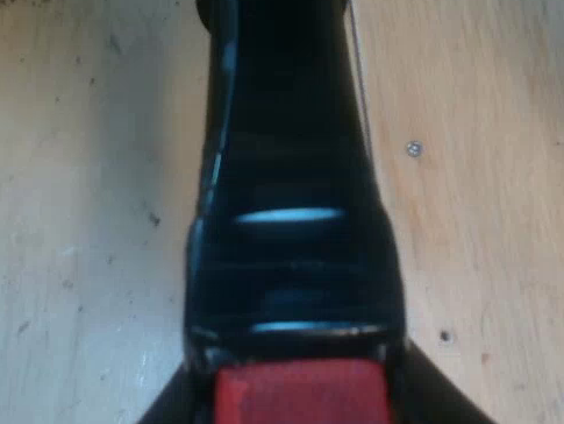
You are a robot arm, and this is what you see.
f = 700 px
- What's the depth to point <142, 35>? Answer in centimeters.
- Point <142, 35> sits about 27.8 cm away.
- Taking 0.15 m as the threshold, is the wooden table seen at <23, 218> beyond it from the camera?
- yep
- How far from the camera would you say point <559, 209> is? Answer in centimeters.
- The camera is 26.6 cm from point <559, 209>.
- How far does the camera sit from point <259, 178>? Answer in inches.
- It's 3.7 in away.
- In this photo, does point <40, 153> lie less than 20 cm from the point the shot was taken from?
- nope
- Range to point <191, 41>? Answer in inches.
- I'd say 11.0 in.
